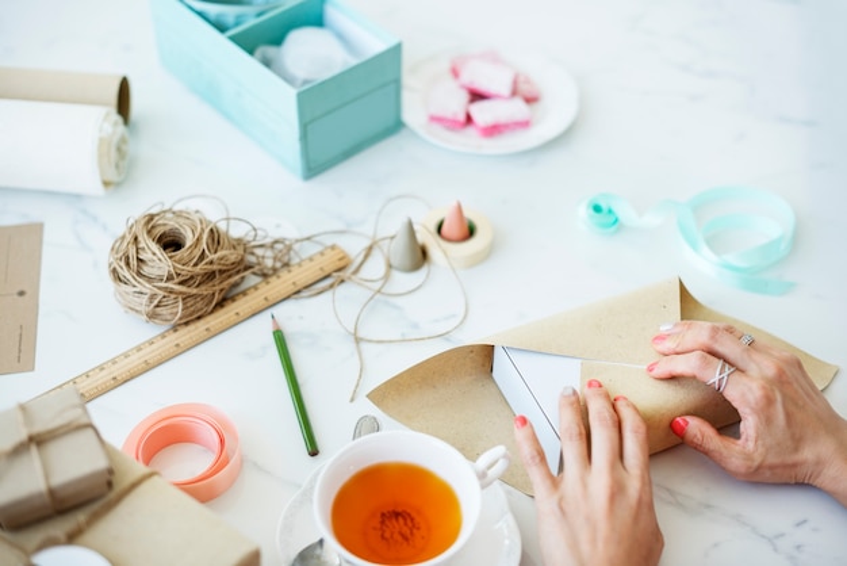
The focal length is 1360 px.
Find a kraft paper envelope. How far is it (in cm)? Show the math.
Pixel: (604, 356)
Opposite edges: (376, 405), (831, 364)
Apparent size = sqrt((831 - 376)^2 + (405 - 364)^2) = 457 px
True size ≈ 29.4 cm
Distance = focal length * true size / apparent size = 1360 * 29.4 / 457 = 87.5 cm
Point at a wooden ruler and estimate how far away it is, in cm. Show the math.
Pixel: (210, 324)
Opposite edges: (48, 392), (345, 253)
Apparent size = sqrt((345 - 48)^2 + (392 - 253)^2) = 328 px
True size ≈ 22.3 cm
Distance = focal length * true size / apparent size = 1360 * 22.3 / 328 = 92.5 cm
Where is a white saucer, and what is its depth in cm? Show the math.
Pixel: (506, 142)
Opposite edges: (403, 106), (578, 106)
Apparent size = 578 - 403 = 175 px
True size ≈ 14.1 cm
Distance = focal length * true size / apparent size = 1360 * 14.1 / 175 = 109.6 cm
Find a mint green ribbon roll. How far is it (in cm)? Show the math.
Pixel: (712, 228)
Opposite edges: (582, 203), (790, 247)
Apparent size = sqrt((790 - 582)^2 + (247 - 203)^2) = 213 px
True size ≈ 15.8 cm
Distance = focal length * true size / apparent size = 1360 * 15.8 / 213 = 100.9 cm
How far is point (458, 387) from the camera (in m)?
0.89
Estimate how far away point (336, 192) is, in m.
1.03
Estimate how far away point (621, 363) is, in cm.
85.9
